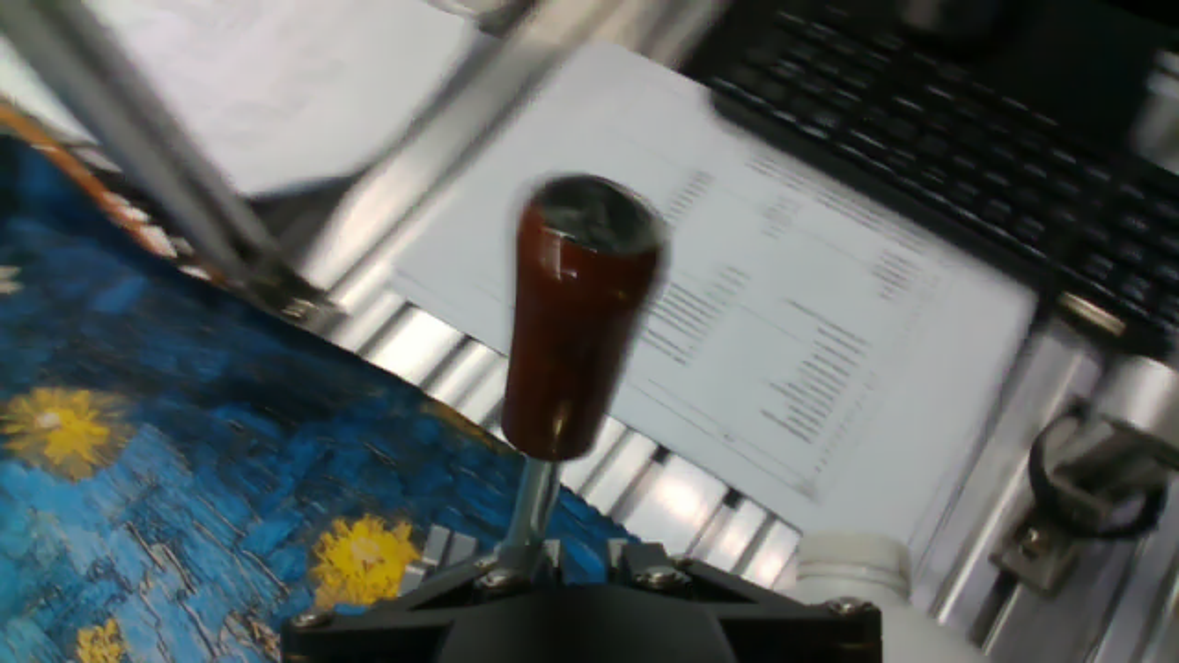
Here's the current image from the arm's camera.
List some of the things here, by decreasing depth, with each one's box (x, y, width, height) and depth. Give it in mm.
white printed paper: [0, 0, 477, 195]; 520 mm
black keyboard: [706, 11, 473, 341]; 472 mm
white printed paper: [394, 46, 641, 494]; 431 mm
blue painted mat: [0, 138, 521, 525]; 407 mm
white plastic bottle: [788, 532, 199, 131]; 292 mm

